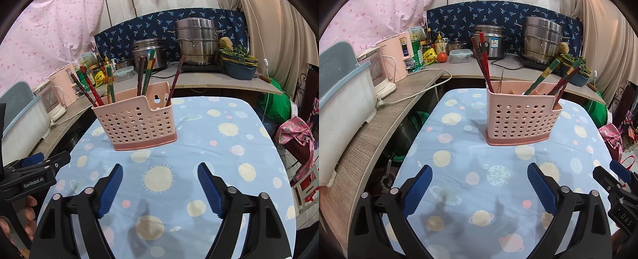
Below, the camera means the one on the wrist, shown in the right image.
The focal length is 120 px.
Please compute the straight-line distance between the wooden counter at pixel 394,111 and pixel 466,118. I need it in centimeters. Around 23.0 centimeters.
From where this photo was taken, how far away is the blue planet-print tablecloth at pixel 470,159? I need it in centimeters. Close to 28.0 centimeters.
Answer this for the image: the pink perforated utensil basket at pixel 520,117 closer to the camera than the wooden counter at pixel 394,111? Yes
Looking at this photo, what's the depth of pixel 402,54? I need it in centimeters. It's about 44.7 centimeters away.
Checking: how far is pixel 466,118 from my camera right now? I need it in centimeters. Depth: 38.3 centimeters.
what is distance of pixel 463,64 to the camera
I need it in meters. Estimated at 0.686 meters.
